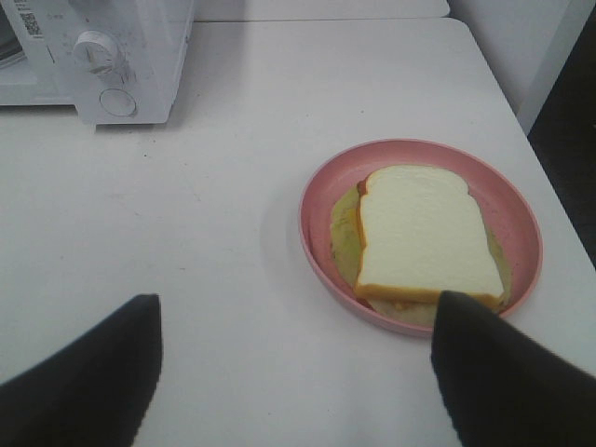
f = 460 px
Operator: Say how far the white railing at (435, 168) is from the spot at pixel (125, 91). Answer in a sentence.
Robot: No white railing in view, so I can't say.
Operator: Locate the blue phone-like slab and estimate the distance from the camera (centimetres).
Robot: The camera can't see the blue phone-like slab from here.
